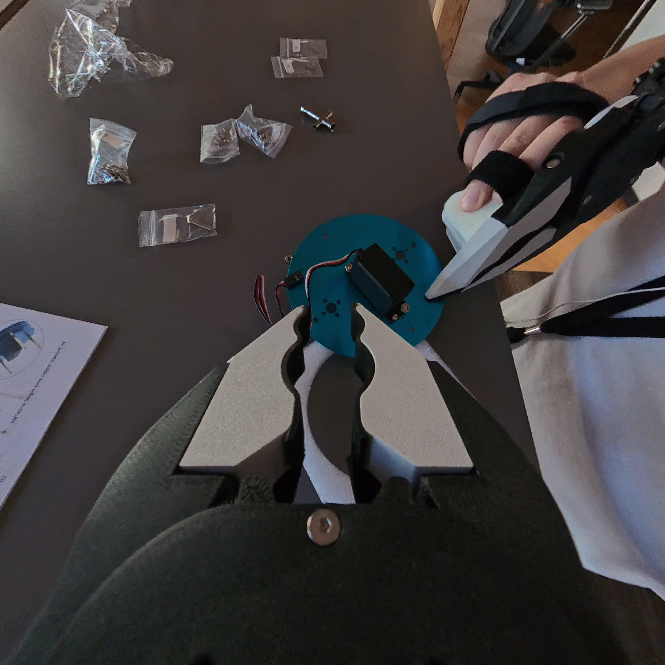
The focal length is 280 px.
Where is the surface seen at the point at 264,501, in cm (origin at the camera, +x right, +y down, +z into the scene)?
(-1.4, 3.5, 5.7)

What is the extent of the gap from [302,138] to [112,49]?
23.1 cm

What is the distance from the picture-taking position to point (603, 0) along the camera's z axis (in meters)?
1.692

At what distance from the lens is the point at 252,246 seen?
245mm

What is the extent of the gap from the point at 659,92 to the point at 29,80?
57.1cm

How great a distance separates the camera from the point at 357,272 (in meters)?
0.193

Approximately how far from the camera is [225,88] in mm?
332

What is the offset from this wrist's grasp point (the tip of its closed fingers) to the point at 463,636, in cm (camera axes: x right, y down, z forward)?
(1.9, 5.7, -11.4)

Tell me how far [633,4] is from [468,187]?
5.345m

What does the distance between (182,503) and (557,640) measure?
0.065m

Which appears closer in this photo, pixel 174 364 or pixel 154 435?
pixel 154 435

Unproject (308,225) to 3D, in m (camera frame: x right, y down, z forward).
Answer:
(-0.022, -0.098, 0.257)

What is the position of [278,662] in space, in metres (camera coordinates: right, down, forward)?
(-0.007, 0.044, 0.037)

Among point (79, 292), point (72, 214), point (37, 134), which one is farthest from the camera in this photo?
point (37, 134)

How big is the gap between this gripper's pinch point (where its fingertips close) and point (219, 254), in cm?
14.1

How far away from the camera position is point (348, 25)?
40.7 centimetres

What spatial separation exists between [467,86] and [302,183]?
311.4 centimetres

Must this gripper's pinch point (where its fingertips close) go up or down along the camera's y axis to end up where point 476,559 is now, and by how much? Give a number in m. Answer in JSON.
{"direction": "down", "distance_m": 0.052}

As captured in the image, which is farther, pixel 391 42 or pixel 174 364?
pixel 391 42

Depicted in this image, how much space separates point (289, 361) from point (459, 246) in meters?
0.184

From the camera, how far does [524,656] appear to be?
3.7 cm

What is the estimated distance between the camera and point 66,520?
0.529ft

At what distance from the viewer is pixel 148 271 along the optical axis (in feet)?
0.752

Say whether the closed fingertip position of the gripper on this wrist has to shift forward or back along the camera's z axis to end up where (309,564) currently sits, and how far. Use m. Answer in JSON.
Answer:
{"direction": "back", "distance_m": 0.107}

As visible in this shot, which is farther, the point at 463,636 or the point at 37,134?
the point at 37,134

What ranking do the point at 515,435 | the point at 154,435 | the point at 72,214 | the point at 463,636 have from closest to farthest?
the point at 463,636 → the point at 154,435 → the point at 515,435 → the point at 72,214

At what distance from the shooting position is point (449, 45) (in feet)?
6.788
